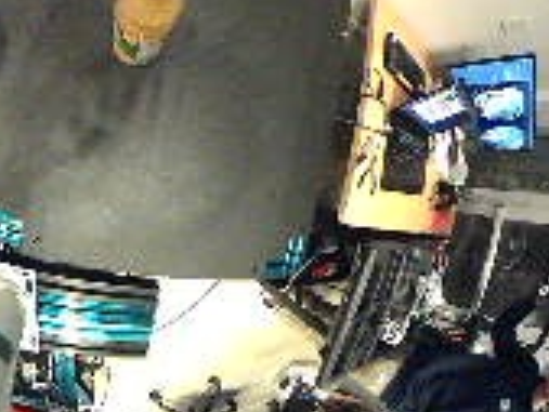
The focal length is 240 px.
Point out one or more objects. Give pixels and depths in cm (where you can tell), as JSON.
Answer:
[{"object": "lit screen", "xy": [492, 102]}, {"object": "bottle", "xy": [154, 11], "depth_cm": 16.2}, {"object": "round dark table", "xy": [134, 150], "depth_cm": 31.8}]

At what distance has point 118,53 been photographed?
250 mm

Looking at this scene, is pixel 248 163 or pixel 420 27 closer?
pixel 248 163

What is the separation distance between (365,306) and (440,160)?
0.889 metres

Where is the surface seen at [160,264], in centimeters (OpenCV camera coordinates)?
(-18.0, 10.3, 38.3)

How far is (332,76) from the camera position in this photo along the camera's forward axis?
21.25 inches

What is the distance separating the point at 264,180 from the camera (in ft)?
1.521

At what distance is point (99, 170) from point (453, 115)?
1.054 meters

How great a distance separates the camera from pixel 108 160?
29.9 centimetres

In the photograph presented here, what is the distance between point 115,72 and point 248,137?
24.9 cm

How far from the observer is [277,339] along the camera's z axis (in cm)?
174.6

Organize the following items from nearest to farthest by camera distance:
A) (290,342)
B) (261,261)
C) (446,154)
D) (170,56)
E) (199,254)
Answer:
1. (170,56)
2. (199,254)
3. (261,261)
4. (446,154)
5. (290,342)

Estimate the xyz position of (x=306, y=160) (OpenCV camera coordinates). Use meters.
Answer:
(0.071, -0.094, 0.523)

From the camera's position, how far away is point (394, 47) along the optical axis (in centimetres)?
69.1

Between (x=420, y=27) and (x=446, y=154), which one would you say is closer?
(x=420, y=27)

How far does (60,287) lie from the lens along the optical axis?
38.2 cm

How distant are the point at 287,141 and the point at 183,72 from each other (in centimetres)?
24.1

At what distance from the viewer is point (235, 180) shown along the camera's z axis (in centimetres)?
42.6
